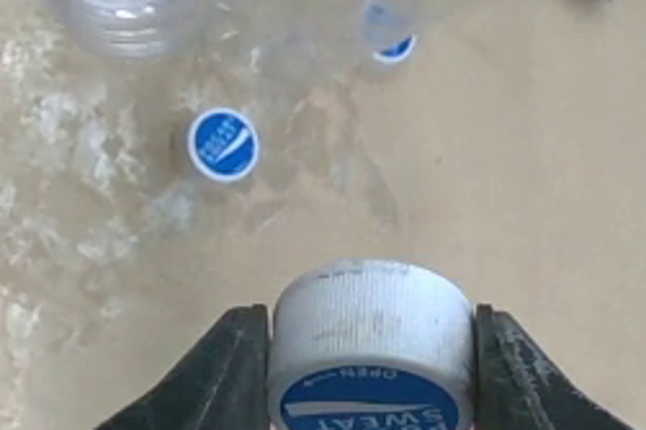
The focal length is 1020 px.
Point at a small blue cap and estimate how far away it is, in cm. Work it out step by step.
Pixel: (222, 142)
Edges: (222, 109), (222, 181)
Apparent span = 181 - 109 = 72 px
True span ≈ 2.8 cm
Distance = focal length * true span / apparent span = 1020 * 2.8 / 72 = 39.7 cm
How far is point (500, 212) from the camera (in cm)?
46.7
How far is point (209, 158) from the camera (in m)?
0.384
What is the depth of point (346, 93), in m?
0.434
